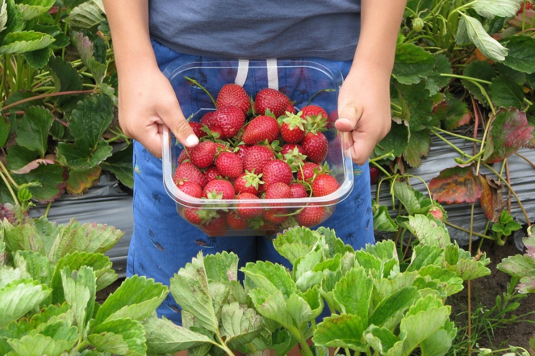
the spot at (289, 54) depth (from camera) (meters)	0.82
real distance the clear plastic container @ (252, 86) to the strawberry @ (270, 102) (meters)	0.04
the clear plastic container z distance from camera (meters)	0.84
the patterned shorts @ (186, 241) to the ridged plastic container rim @ (253, 202) dist (meters)	0.16
the strawberry @ (270, 102) distance from viewpoint (meters)	0.82
the spot at (131, 123)–the spot at (150, 182) distance (meters)	0.09
the ridged plastic container rim range from camera (meters)	0.72
measured depth of the patterned shorts @ (186, 241) (meters)	0.86
